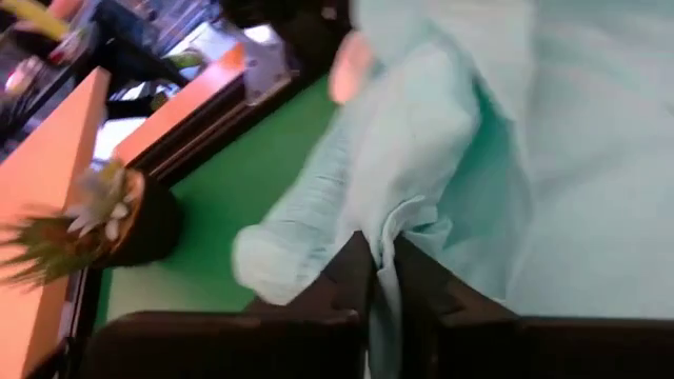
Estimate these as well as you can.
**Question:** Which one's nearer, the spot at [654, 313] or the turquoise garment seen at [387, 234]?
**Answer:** the turquoise garment seen at [387, 234]

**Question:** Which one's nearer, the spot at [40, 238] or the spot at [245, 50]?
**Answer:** the spot at [40, 238]

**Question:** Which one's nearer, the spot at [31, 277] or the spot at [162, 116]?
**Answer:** the spot at [31, 277]

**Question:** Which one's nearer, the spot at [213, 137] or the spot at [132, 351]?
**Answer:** the spot at [132, 351]

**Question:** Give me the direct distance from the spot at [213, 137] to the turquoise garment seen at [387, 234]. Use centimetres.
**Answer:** 32.3 cm

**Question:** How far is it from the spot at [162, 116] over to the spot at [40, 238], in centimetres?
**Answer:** 24.2 cm

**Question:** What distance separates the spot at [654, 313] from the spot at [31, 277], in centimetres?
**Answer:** 44.7 cm

